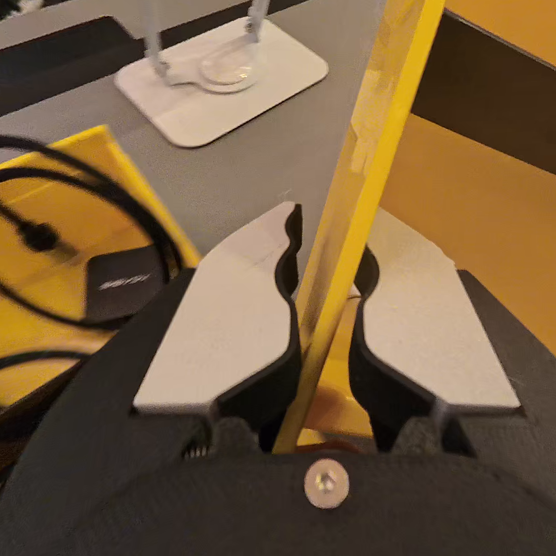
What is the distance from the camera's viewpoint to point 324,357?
0.095 meters

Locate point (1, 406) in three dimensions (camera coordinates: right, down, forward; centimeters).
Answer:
(-19.1, 8.8, 30.3)

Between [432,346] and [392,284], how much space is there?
19 millimetres

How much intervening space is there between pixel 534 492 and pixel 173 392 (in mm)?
58

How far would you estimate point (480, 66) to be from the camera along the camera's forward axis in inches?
4.73

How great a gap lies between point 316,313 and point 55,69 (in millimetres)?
526

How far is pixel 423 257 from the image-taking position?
0.092 meters

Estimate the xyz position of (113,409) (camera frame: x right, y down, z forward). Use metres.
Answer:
(-0.027, 0.022, 0.070)

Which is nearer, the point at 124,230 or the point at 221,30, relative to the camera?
the point at 124,230

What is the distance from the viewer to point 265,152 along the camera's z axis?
390 mm

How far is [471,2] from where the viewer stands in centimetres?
16.6

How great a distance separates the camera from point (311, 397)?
0.097 metres

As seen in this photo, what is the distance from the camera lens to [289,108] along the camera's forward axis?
1.365 ft

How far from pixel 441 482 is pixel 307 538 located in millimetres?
19

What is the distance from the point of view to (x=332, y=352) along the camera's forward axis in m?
0.185
